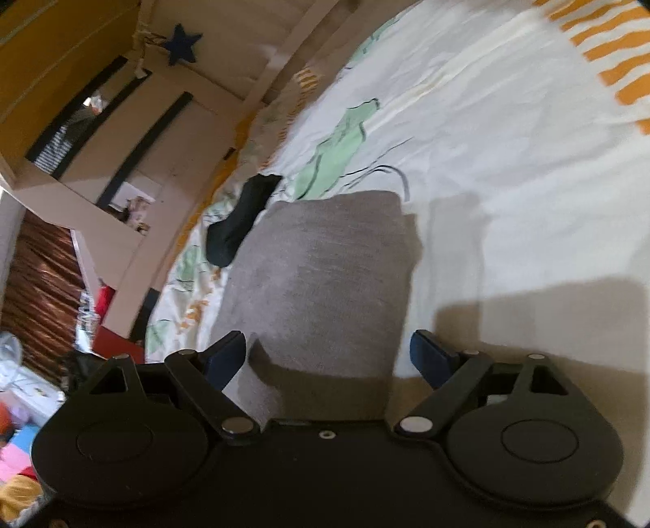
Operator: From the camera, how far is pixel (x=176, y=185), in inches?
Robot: 44.5 in.
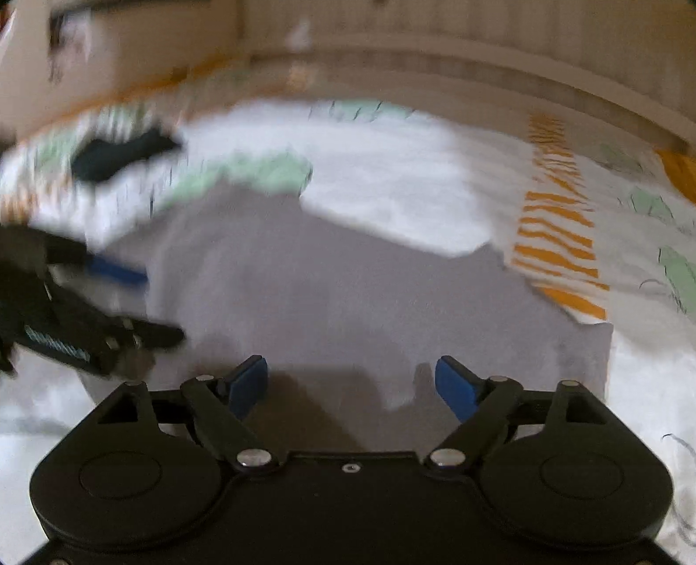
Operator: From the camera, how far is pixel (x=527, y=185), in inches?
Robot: 15.8 in.
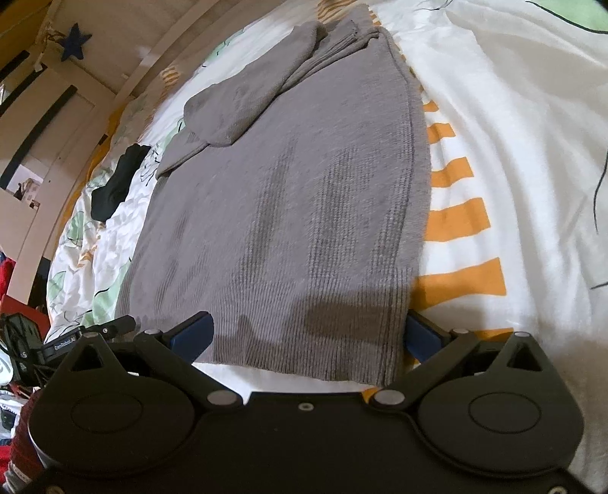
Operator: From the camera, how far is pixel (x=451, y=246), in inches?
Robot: 4.7 in.
